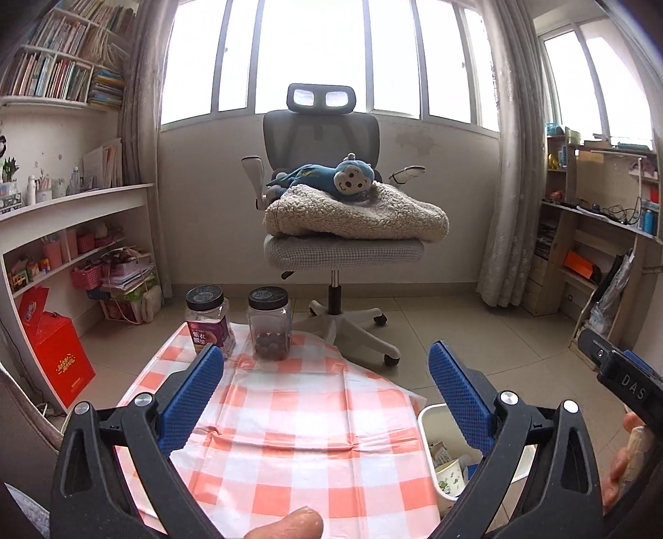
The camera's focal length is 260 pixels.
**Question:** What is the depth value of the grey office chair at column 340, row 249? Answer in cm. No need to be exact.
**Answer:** approx. 66 centimetres

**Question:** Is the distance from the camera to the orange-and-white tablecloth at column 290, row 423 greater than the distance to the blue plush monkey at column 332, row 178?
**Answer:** no

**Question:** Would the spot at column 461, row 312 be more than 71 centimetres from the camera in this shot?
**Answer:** yes

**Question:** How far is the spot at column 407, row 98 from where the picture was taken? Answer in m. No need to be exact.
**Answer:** approx. 1.20 metres

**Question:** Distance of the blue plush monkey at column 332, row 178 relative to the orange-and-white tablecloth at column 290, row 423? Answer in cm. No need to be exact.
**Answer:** approx. 65 centimetres

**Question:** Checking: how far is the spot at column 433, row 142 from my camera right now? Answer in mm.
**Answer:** approx. 1251 millimetres

